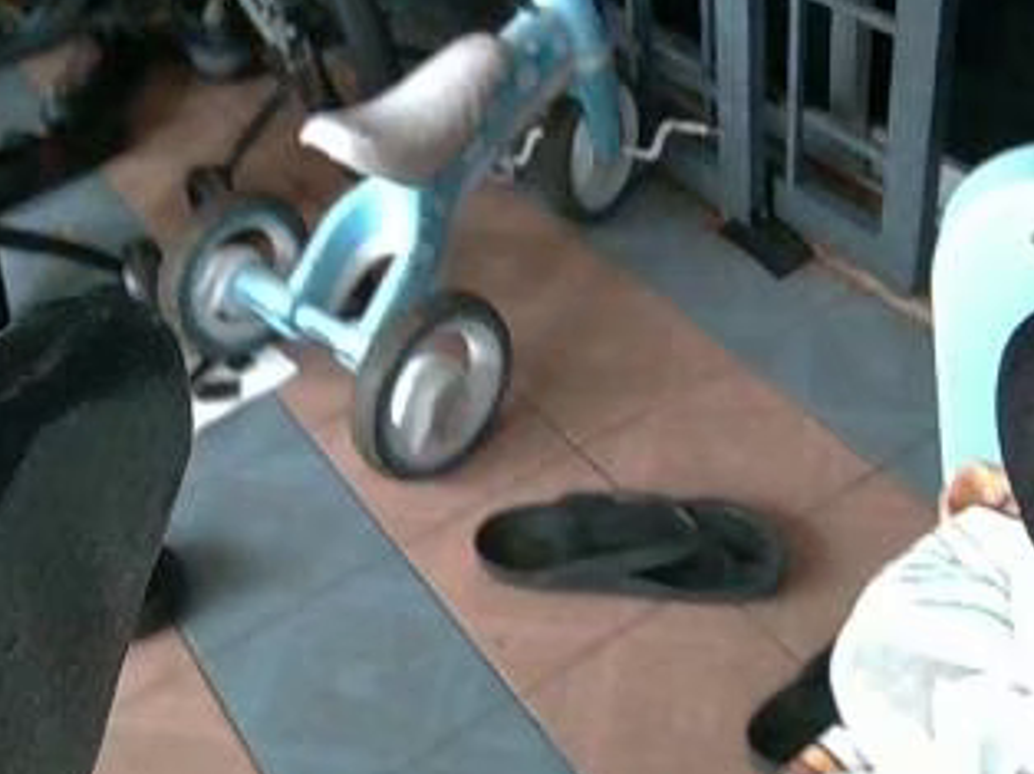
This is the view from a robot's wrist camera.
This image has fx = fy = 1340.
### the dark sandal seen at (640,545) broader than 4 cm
Yes

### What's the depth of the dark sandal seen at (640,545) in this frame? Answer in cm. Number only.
107

